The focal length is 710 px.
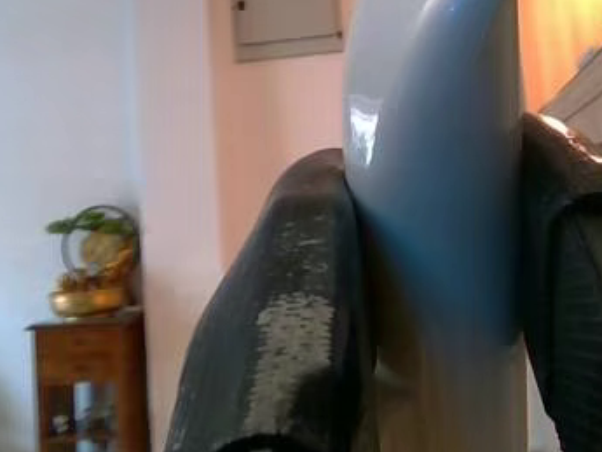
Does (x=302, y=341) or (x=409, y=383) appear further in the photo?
(x=409, y=383)

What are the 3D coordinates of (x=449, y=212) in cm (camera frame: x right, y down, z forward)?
(1.6, -0.2, 7.4)

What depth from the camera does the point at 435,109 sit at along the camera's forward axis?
0.069 metres

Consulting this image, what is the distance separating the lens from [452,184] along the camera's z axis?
2.84 inches

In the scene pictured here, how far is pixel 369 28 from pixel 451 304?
0.105 ft

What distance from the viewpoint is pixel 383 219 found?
0.076 metres

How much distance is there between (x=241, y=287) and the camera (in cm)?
6.4

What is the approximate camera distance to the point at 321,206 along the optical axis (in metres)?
0.070

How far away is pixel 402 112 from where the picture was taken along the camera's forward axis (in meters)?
0.070

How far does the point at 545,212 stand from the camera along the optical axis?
70 mm

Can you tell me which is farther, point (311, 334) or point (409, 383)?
point (409, 383)

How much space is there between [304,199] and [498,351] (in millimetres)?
31

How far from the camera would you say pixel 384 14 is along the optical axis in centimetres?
7.2

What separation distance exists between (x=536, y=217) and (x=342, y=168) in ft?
0.072

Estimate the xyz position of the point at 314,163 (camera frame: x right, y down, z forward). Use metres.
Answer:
(0.002, -0.008, 0.083)

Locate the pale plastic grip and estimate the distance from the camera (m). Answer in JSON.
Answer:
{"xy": [473, 82], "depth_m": 0.068}
